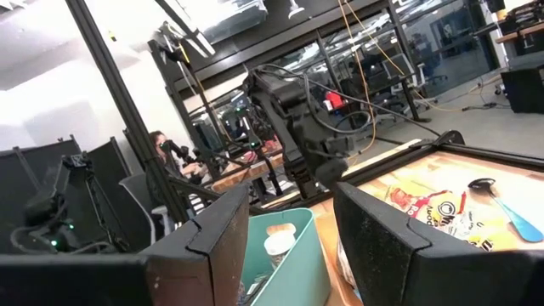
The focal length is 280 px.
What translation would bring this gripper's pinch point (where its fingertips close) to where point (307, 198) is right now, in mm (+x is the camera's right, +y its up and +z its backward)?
(92, -113, -684)

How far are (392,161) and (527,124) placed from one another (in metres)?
2.853

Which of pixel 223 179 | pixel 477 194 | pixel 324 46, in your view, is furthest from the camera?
pixel 324 46

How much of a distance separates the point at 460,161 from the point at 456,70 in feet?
15.196

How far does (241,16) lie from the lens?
3.967m

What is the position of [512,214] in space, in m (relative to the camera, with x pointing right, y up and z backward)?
(0.357, -0.092, -0.407)

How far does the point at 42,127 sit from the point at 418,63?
536.7 cm

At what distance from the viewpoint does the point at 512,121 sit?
2.906 m

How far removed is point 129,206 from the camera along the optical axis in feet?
11.276

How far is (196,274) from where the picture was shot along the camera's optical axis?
2.01 inches

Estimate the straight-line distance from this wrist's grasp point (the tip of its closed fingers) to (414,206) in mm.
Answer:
331

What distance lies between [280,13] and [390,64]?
1.806 meters

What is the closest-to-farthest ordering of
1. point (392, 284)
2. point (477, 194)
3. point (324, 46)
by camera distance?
point (392, 284), point (477, 194), point (324, 46)

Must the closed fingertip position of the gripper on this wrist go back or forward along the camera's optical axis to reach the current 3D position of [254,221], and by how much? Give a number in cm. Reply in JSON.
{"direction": "forward", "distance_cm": 39.5}

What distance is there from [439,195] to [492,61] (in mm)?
5296

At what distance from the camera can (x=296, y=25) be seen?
4.024 metres

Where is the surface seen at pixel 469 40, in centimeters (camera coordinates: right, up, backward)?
(307.6, 174.1, -425.4)

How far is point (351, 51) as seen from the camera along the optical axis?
13.421 ft

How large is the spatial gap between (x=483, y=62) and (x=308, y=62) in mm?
2792

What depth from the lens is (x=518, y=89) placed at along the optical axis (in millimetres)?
2924

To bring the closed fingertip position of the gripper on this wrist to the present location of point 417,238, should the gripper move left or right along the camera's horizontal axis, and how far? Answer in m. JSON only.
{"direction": "right", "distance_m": 0.023}

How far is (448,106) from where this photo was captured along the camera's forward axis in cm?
436.5

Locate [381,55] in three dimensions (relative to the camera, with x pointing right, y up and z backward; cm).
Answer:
(164.3, 145.1, -413.0)

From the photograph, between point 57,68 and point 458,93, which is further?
point 458,93

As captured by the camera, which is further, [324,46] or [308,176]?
[324,46]

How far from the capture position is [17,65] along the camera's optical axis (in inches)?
134.27

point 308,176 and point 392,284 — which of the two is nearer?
point 392,284
